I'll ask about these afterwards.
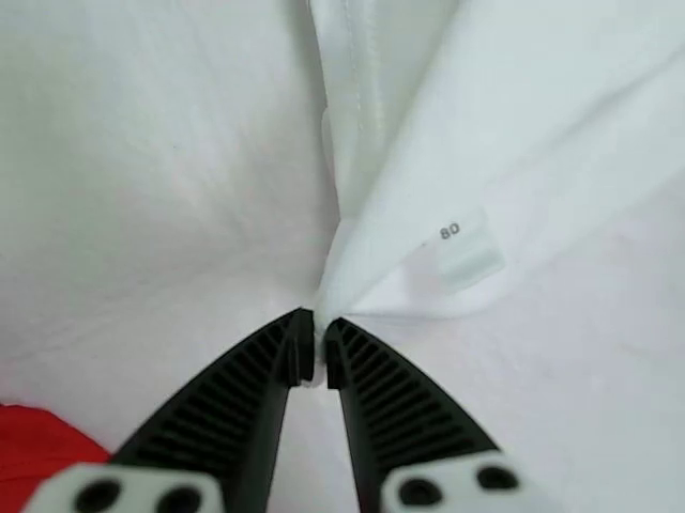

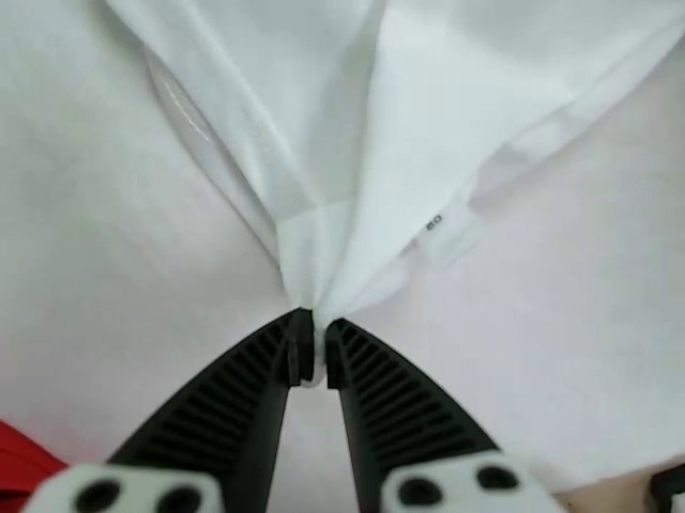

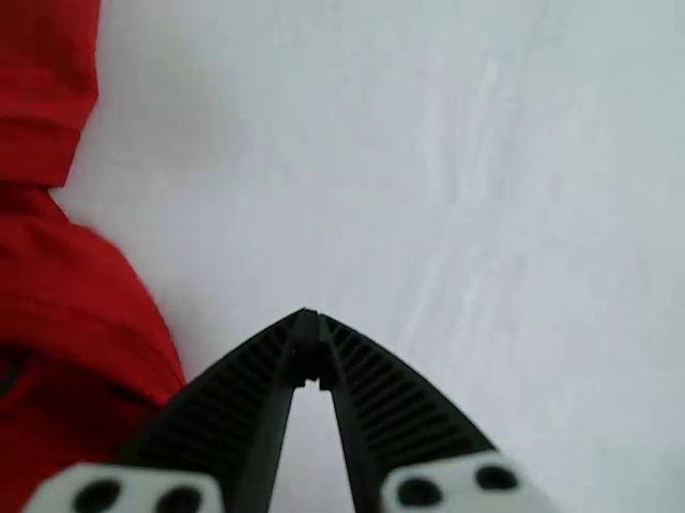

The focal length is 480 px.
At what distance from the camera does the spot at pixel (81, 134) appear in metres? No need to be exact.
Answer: approx. 0.18 meters
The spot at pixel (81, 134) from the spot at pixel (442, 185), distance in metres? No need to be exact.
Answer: approx. 0.13 meters
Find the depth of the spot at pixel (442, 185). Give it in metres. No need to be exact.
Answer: approx. 0.18 meters
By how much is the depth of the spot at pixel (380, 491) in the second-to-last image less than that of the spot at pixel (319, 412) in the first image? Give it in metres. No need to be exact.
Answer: 0.13 meters
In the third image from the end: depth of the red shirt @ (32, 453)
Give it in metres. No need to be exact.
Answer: approx. 0.21 meters
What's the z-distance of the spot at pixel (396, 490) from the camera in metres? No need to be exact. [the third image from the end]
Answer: approx. 0.07 meters
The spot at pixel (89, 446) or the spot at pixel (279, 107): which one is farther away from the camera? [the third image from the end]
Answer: the spot at pixel (89, 446)
